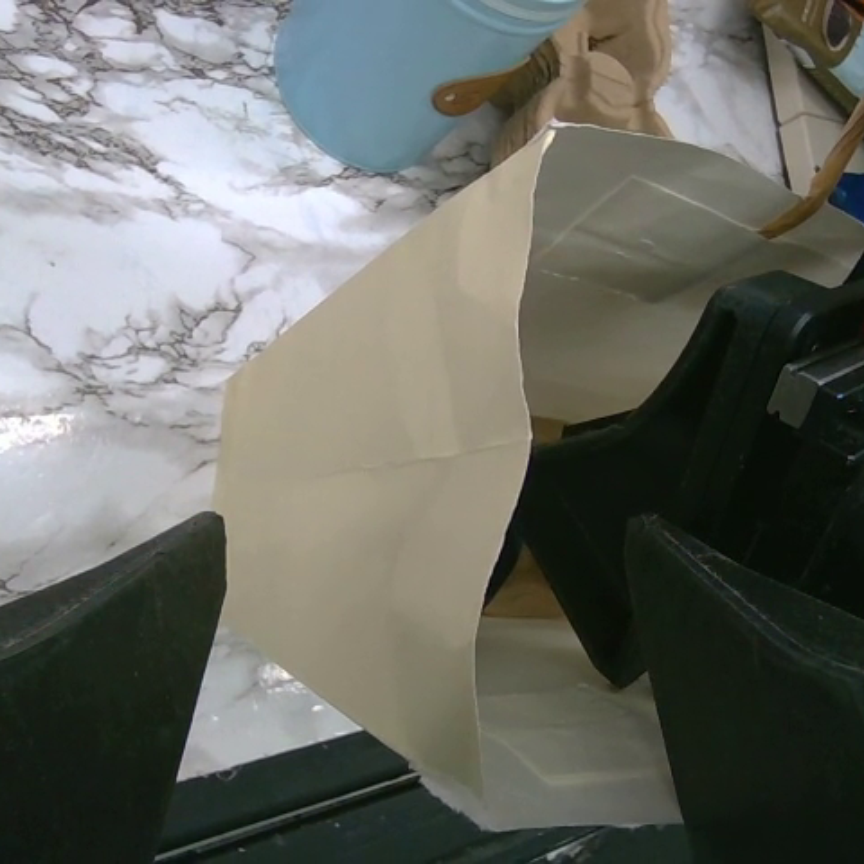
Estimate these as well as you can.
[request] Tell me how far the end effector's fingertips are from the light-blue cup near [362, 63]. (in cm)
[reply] 26.6
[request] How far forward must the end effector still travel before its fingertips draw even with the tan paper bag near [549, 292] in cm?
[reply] 7.6
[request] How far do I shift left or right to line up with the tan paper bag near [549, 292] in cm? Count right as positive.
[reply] 3.2
